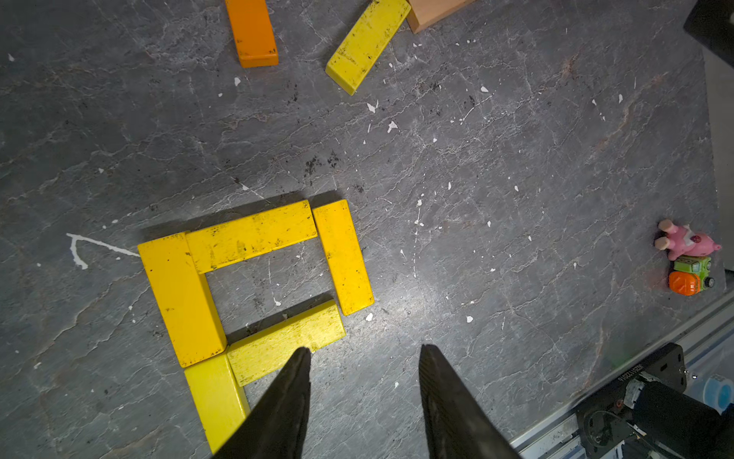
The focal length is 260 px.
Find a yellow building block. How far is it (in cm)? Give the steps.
Pixel: (337, 235)
Opposite edges: (329, 204), (359, 309)
Span in pixels = √((359 - 329)² + (309 - 204)²) = 109 px
True span ≈ 8.8 cm
Distance = focal length · true span / span in pixels = 260 · 8.8 / 109 = 21.0 cm
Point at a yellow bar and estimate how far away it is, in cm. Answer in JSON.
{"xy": [223, 244], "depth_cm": 19.0}
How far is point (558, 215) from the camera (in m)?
0.30
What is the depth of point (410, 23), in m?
0.24
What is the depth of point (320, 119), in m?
0.22
